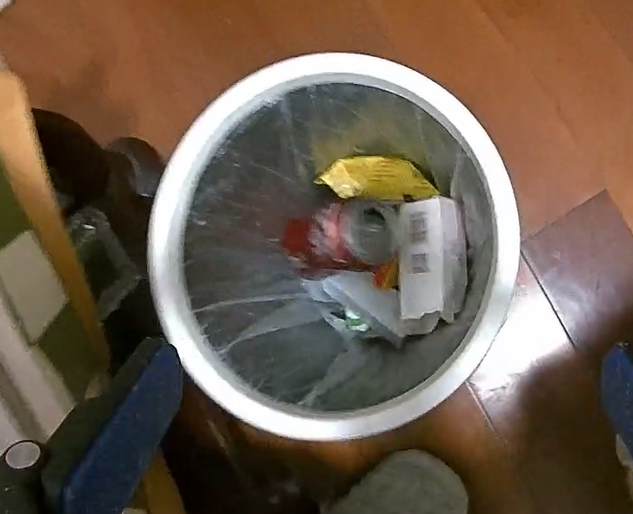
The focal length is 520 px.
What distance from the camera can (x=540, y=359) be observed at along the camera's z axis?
1.700 feet

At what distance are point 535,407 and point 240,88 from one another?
44.0 cm

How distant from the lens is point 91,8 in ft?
2.498

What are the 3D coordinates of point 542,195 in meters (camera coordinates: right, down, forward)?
(0.246, -0.065, 0.528)

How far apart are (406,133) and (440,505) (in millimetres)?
376

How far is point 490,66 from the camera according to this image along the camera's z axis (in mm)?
553

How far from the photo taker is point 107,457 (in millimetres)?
86

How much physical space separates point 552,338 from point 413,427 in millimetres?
184

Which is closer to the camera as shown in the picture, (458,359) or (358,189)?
(458,359)

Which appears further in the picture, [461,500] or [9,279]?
[461,500]

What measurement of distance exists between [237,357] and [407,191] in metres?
0.205

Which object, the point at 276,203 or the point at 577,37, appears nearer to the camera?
the point at 276,203

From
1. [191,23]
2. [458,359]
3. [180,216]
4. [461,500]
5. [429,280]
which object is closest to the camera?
[458,359]

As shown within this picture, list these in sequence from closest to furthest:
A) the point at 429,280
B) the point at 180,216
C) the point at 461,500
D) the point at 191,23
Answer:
the point at 180,216 < the point at 429,280 < the point at 461,500 < the point at 191,23

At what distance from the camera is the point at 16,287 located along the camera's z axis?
375 millimetres

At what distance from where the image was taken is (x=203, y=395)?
2.076 ft

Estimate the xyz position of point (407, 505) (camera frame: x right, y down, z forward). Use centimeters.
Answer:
(8.5, 25.8, 48.7)

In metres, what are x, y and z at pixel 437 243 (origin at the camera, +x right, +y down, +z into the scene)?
(0.098, -0.010, 0.416)

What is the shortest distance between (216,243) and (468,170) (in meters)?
0.199

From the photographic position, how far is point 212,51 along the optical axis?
67.2 cm

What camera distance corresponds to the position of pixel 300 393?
0.351 metres

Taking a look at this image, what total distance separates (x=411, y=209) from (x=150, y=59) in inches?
19.51

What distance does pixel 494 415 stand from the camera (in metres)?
0.530
